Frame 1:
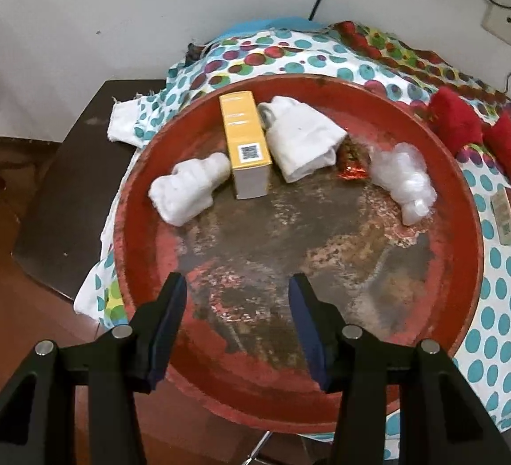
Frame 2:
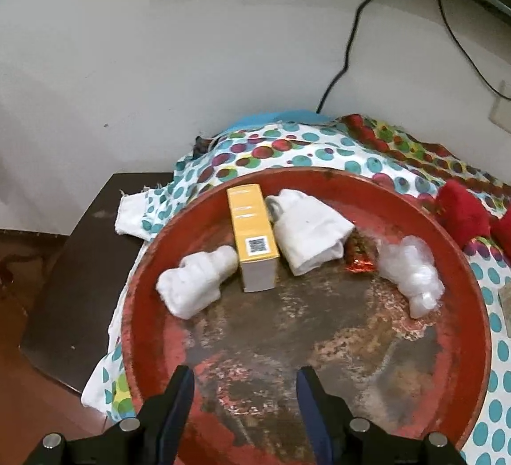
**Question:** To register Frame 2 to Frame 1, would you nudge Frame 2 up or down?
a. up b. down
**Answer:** a. up

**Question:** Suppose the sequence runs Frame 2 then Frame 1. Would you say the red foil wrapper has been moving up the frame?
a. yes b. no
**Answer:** a. yes

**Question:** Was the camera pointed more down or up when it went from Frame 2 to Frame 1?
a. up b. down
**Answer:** b. down

